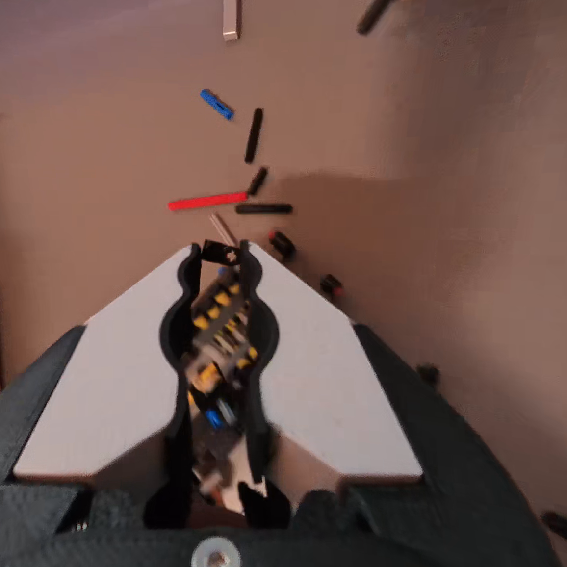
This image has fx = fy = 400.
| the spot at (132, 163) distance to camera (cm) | 23.6 |
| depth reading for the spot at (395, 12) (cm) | 22.7 |
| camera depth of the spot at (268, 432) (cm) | 7.0 |
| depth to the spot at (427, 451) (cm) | 7.1 |
